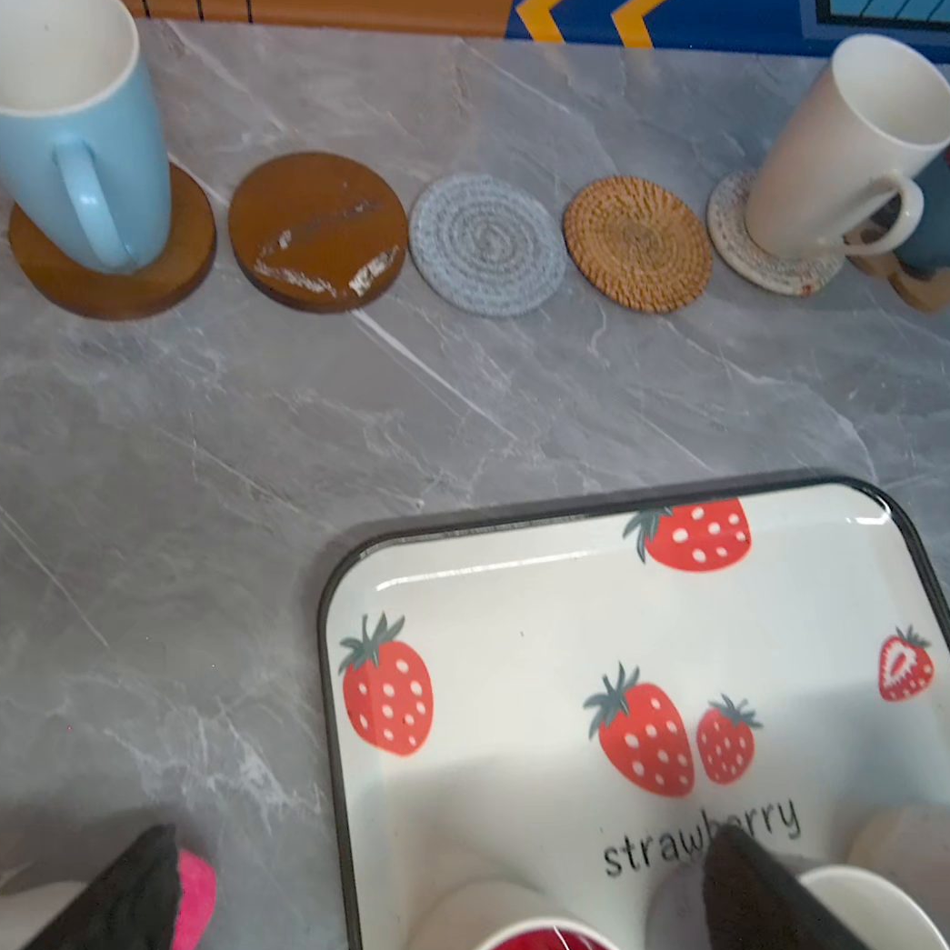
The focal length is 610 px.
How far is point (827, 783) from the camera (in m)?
0.322
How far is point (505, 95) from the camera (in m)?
0.459
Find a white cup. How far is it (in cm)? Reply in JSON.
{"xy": [887, 103], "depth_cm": 38.5}
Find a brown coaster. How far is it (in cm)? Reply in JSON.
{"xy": [317, 216], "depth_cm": 37.8}
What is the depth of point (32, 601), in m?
0.293
